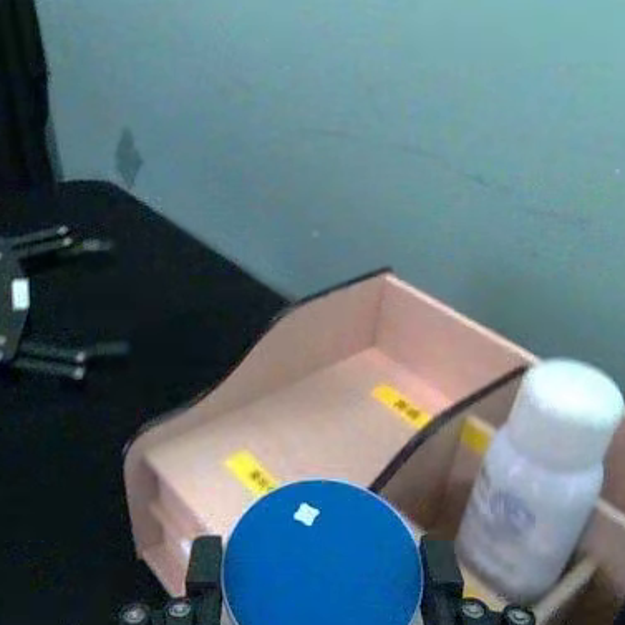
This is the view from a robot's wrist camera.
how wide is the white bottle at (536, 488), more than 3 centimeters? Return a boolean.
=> True
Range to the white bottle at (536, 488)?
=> 236 millimeters.
